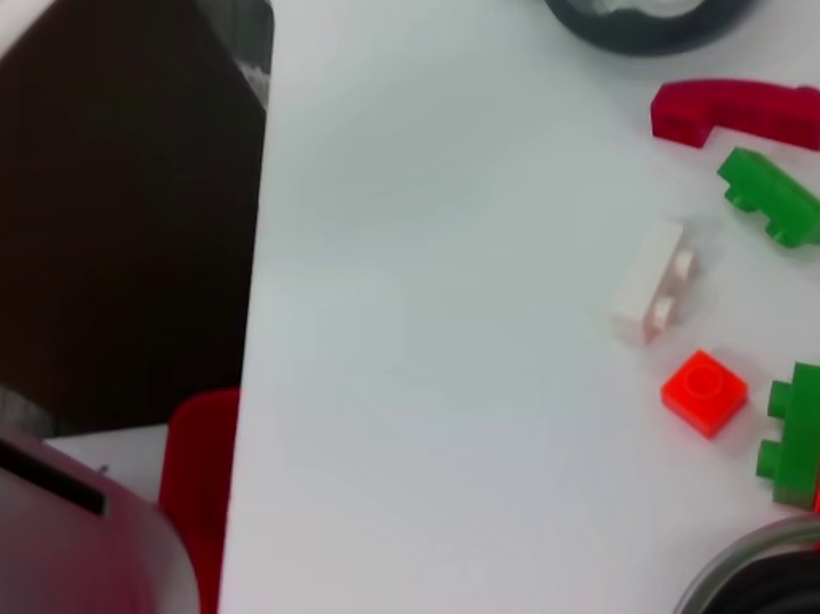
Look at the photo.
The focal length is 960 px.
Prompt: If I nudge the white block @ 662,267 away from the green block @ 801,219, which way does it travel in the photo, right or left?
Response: left

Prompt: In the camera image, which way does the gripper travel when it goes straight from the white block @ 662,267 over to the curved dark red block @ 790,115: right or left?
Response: right

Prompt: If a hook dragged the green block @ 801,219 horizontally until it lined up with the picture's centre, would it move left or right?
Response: left

